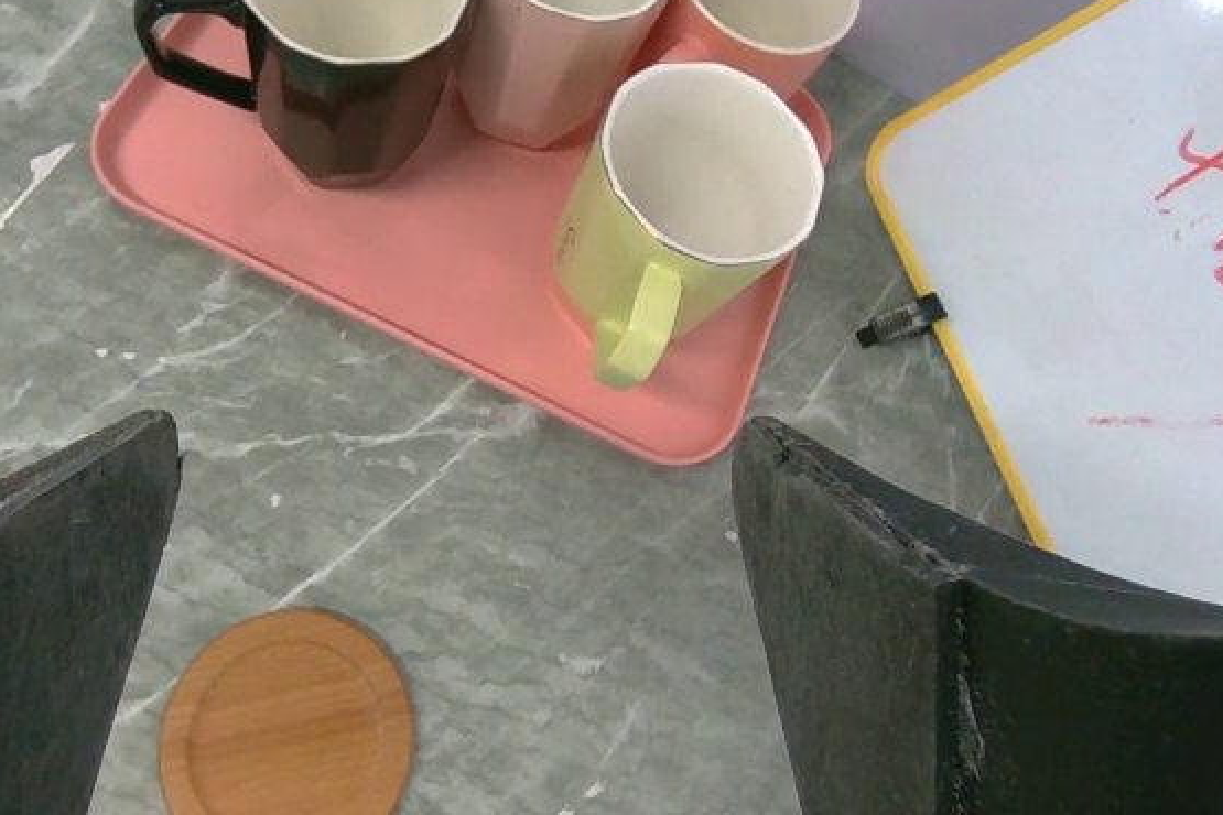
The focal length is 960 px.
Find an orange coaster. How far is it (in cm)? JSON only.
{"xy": [289, 719], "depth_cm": 34.5}
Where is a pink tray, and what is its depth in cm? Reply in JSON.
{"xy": [417, 250], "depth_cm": 42.7}
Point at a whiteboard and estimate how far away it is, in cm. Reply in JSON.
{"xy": [1138, 190], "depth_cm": 38.2}
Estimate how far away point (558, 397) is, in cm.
41.3
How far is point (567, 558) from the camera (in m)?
0.391
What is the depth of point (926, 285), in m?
0.438
